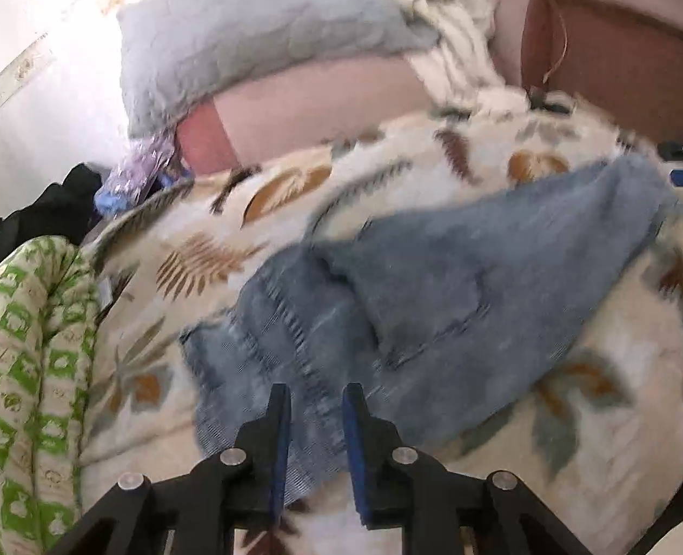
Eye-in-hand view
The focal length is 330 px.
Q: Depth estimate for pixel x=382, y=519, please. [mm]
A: 60 millimetres
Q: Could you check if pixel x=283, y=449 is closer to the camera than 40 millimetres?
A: No
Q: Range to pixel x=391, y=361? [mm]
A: 218 millimetres
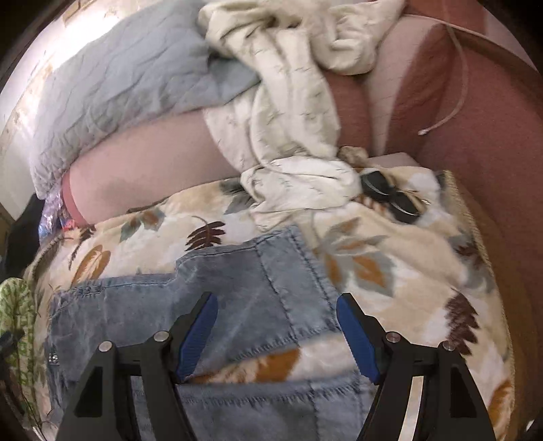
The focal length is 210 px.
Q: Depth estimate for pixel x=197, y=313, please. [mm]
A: 87 millimetres
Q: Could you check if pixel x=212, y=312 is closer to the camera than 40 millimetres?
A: No
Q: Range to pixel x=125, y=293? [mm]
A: 272 millimetres
